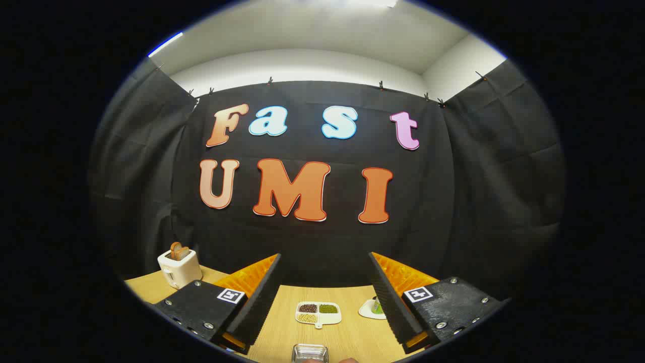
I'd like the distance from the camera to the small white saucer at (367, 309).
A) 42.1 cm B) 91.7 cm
A)
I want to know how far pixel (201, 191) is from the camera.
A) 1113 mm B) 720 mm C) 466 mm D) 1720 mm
B)
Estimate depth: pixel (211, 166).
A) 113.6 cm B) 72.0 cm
B)
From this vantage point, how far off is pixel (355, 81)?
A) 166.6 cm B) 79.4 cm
B)
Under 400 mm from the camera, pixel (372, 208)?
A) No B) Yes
A)
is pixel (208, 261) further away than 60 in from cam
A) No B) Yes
A)
